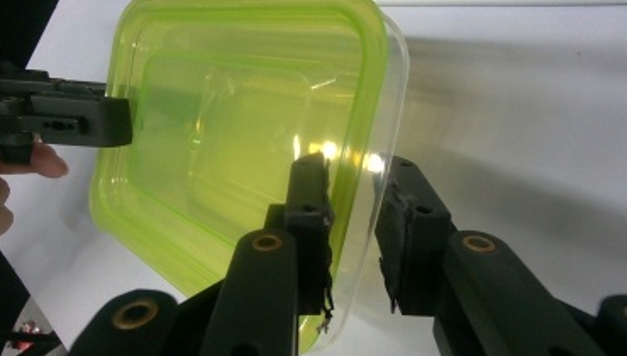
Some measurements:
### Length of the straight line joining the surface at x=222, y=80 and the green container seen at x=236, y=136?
2.7 cm

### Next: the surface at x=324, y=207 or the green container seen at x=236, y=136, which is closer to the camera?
The surface at x=324, y=207

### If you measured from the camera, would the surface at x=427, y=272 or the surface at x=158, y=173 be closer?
The surface at x=427, y=272

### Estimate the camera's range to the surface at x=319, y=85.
13.4 cm

